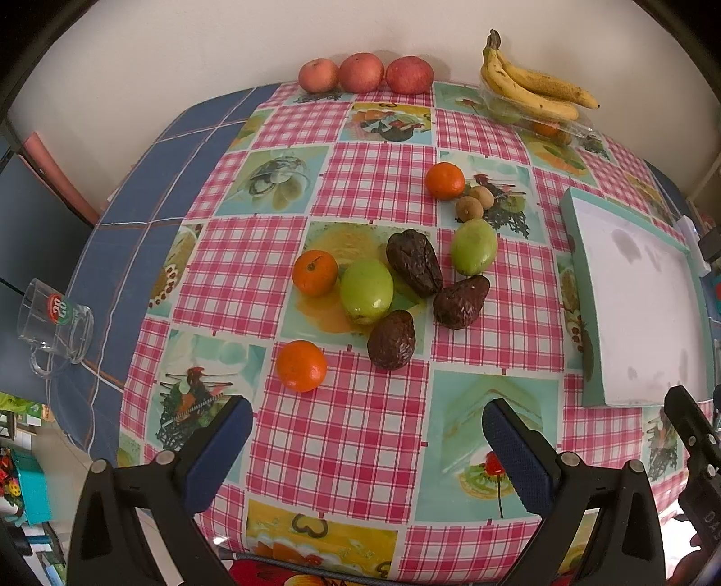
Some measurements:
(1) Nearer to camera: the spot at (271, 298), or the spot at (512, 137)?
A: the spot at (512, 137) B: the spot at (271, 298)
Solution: B
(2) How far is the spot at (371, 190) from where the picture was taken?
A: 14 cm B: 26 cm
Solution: B
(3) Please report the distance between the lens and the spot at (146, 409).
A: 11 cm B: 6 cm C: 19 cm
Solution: C
